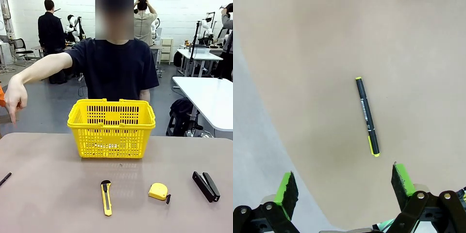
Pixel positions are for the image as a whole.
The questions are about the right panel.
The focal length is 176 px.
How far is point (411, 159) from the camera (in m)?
0.281
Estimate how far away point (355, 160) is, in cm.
29.8
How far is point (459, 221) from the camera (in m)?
0.061
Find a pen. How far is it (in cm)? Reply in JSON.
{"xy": [367, 117], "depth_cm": 27.4}
